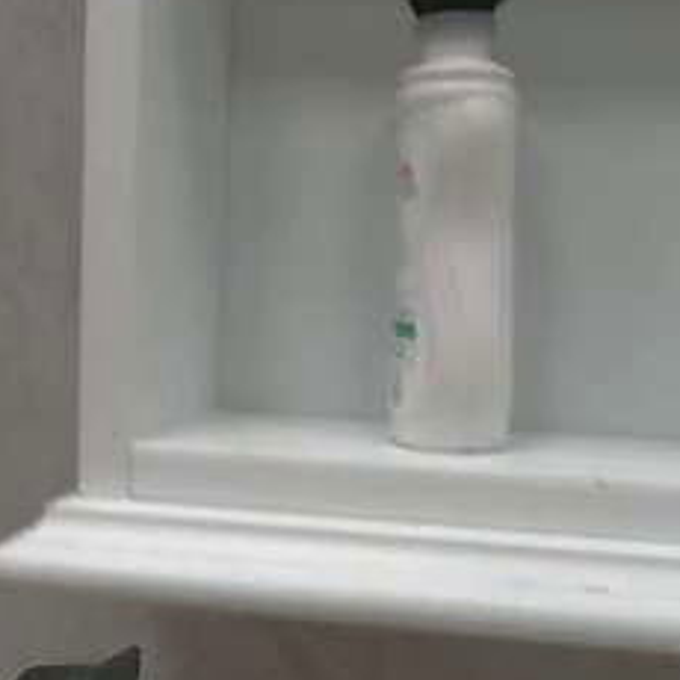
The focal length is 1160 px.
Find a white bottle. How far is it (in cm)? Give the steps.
Position in the image: (456, 125)
Opposite edges: (404, 214), (513, 216)
Apparent size = sqrt((513 - 404)^2 + (216 - 214)^2) = 109 px
Real size ≈ 3.6 cm
Distance from the camera = focal length * real size / apparent size = 1160 * 3.6 / 109 = 38.3 cm
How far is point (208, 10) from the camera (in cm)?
40.5
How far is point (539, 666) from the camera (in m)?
0.438
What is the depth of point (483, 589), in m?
0.322
